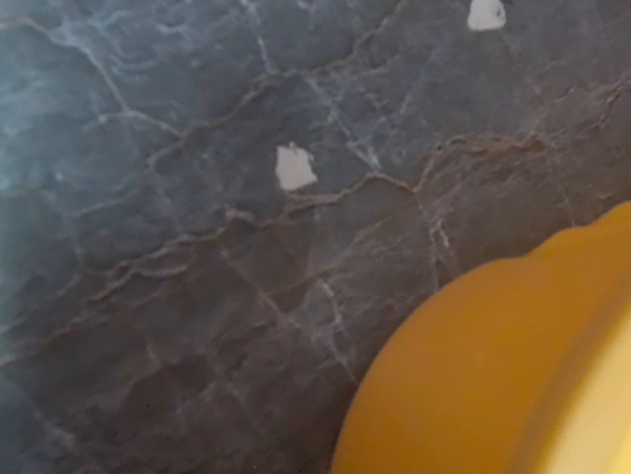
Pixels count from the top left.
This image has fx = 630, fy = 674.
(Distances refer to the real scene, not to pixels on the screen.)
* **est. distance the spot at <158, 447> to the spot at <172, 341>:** 1.5 centimetres
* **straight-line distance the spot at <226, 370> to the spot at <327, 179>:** 3.3 centimetres
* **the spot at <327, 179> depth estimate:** 10.7 centimetres
